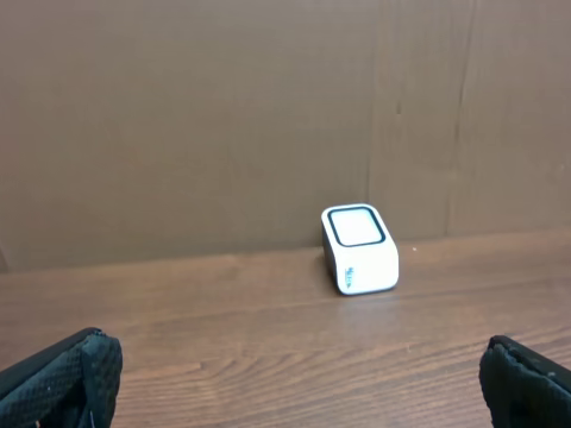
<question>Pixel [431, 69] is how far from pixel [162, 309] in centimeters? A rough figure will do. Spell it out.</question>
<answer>Fifty-two centimetres</answer>
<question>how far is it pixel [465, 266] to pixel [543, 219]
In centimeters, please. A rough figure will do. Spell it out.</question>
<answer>Twenty-two centimetres</answer>
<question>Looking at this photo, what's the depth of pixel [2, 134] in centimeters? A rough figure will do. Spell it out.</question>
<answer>Sixty centimetres</answer>
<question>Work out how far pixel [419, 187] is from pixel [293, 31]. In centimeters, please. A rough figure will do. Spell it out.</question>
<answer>Thirty-two centimetres</answer>
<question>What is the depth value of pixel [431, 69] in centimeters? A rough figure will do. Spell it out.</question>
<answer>Fifty-seven centimetres</answer>
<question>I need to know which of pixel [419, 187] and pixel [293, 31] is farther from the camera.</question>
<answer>Pixel [419, 187]</answer>
